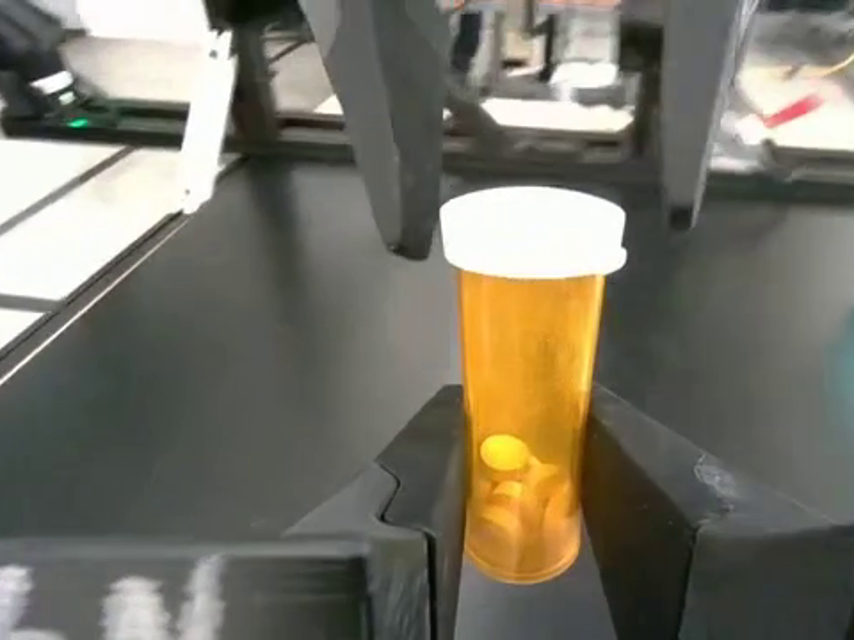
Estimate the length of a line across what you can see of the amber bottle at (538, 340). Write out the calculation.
True size ≈ 6.3 cm
Endpoints: (531, 188), (549, 578)
Apparent size = √((549 - 531)² + (578 - 188)²) = 390 px
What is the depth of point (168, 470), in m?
0.258
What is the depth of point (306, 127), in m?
0.542
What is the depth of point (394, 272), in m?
0.381
